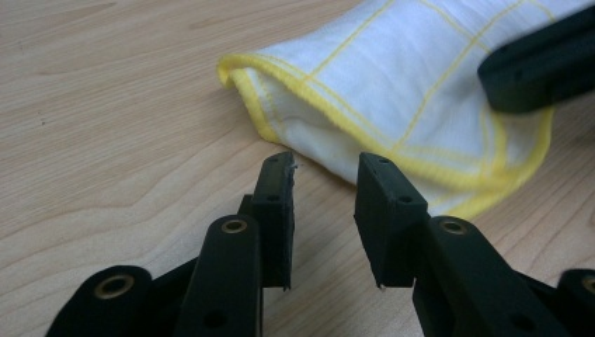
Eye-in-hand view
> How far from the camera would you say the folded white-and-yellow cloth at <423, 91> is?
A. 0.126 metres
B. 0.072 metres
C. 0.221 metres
A
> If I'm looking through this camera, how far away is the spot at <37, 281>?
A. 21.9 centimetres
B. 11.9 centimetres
B
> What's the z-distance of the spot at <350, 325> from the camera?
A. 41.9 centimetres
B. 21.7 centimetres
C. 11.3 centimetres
C
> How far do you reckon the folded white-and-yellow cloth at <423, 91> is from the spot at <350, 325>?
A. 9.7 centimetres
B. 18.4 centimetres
A
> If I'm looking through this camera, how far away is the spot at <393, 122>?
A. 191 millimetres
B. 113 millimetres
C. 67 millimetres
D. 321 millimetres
B
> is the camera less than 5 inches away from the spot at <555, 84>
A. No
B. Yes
B
